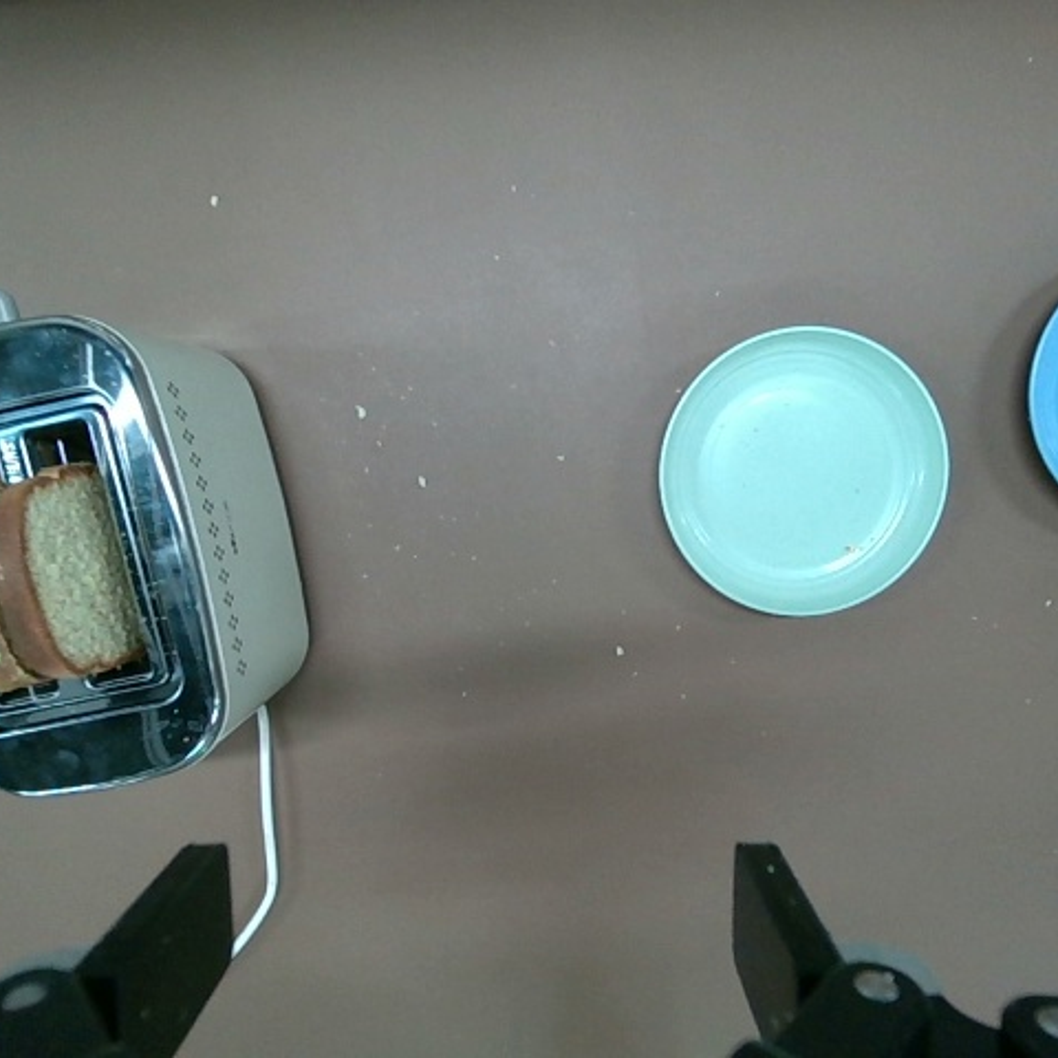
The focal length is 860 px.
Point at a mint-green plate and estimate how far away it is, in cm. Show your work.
Pixel: (803, 463)
Opposite edges: (660, 470), (948, 470)
Size in pixels = 948 - 660 = 288 px
Physical size ≈ 20.0 cm
Depth = focal length · physical size / size in pixels = 860 · 20.0 / 288 = 59.7 cm
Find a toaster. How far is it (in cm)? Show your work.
Pixel: (9, 397)
Opposite edges: (29, 320), (163, 772)
Size in pixels = √((163 - 29)² + (772 - 320)²) = 471 px
Physical size ≈ 24.4 cm
Depth = focal length · physical size / size in pixels = 860 · 24.4 / 471 = 44.6 cm
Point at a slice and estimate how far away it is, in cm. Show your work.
Pixel: (69, 607)
Opposite edges: (34, 476), (85, 674)
Size in pixels = √((85 - 34)² + (674 - 476)²) = 204 px
Physical size ≈ 10.1 cm
Depth = focal length · physical size / size in pixels = 860 · 10.1 / 204 = 42.6 cm
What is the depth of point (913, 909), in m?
0.65
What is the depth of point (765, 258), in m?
0.59
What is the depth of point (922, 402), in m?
0.58
